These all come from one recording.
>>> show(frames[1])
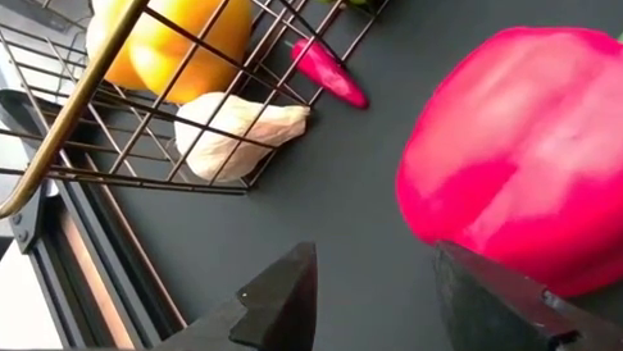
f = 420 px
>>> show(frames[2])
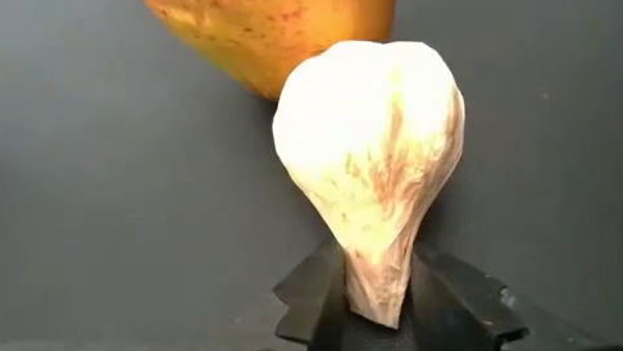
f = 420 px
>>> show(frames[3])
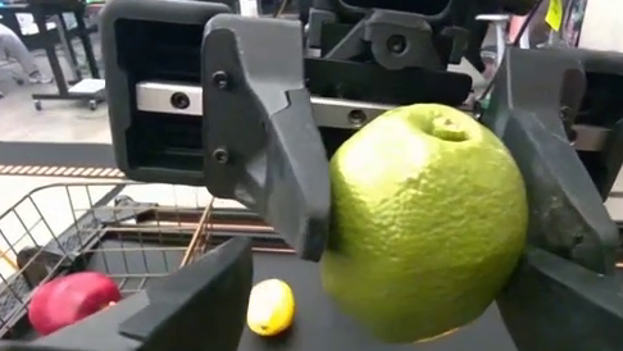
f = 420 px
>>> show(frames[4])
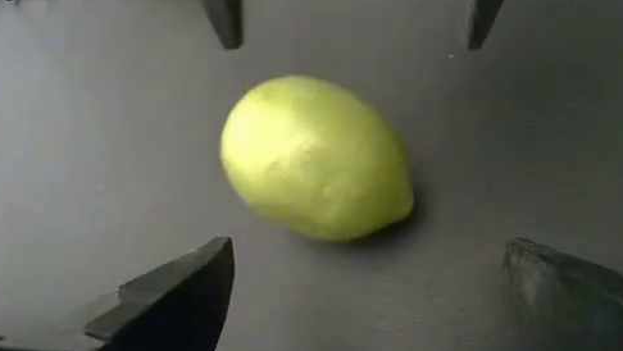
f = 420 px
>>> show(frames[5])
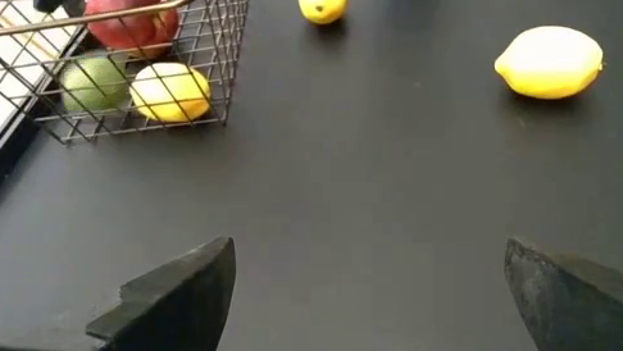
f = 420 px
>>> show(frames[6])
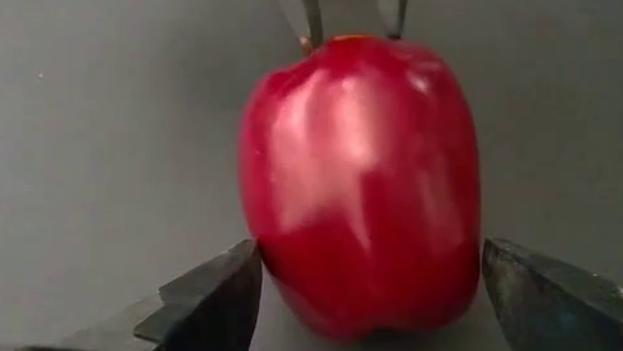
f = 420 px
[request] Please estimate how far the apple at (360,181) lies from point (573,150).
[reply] 11.6 cm
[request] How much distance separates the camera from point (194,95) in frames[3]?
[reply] 14.1 cm
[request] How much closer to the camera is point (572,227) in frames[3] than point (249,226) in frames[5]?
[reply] 21.9 cm
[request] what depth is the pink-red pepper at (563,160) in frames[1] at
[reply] 9.4 cm
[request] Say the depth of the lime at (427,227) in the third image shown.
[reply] 7.7 cm
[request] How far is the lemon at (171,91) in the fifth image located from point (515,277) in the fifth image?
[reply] 32.5 cm
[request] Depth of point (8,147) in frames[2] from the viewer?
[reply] 16.5 cm
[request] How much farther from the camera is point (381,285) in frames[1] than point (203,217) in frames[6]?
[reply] 2.9 cm
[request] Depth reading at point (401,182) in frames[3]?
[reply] 8.0 cm
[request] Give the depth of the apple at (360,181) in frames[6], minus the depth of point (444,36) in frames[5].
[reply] -30.6 cm
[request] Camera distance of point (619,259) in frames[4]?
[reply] 11.3 cm
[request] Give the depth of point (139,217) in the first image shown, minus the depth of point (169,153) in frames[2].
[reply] 14.7 cm
